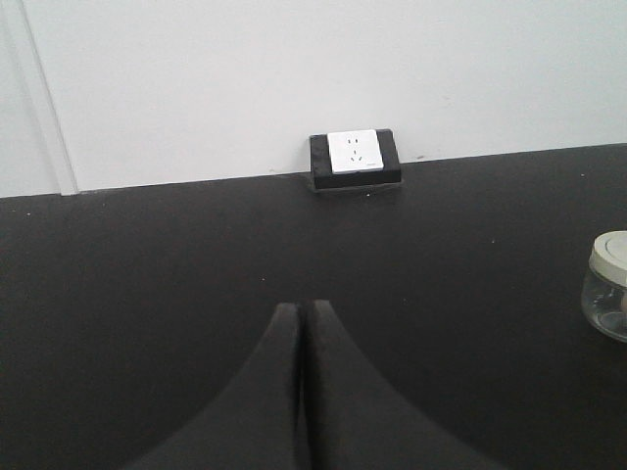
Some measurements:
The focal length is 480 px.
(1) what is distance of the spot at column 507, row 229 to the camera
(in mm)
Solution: 636
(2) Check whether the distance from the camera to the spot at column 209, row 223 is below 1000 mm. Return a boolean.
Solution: true
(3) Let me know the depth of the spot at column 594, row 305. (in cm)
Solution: 43.9
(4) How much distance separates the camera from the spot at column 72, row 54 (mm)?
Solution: 762
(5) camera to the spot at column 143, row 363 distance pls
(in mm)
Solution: 455
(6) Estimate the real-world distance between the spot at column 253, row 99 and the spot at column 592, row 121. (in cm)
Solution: 61.3
